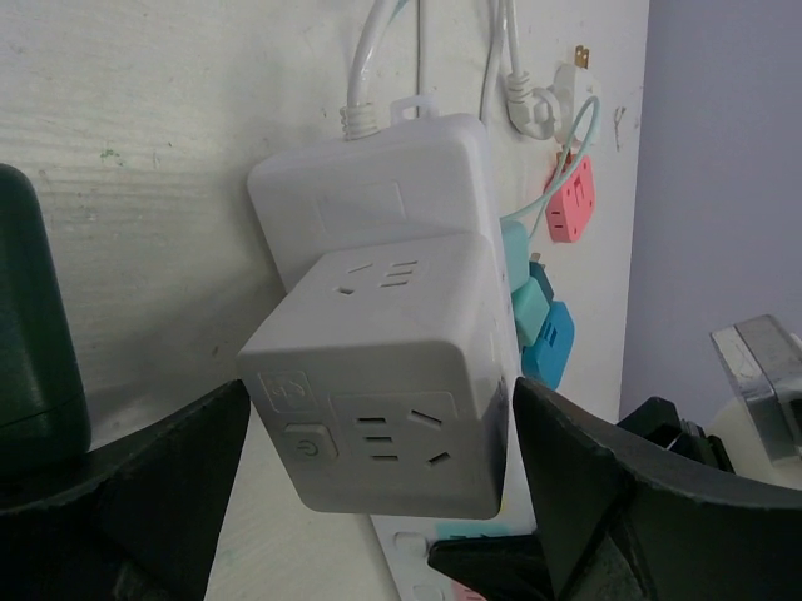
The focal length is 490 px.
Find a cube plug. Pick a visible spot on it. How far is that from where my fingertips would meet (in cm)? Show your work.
Where the fingertips would meet: pixel (382, 385), depth ~ 14.8 cm
Cube plug: pixel (376, 338), depth ~ 10.6 cm
Ahead = object depth - fingertip depth = 10.6 - 14.8 = -4.2 cm
Right of the fingertips ~ 0.1 cm
Down from the fingertips ~ -1.7 cm
Straight-line distance = sqrt(ahead**2 + right**2 + down**2) = sqrt((-4.2)**2 + 0.1**2 + (-1.7)**2) = 4.5 cm
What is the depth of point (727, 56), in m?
0.555
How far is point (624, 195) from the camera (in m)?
0.545
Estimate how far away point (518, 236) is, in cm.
28.4
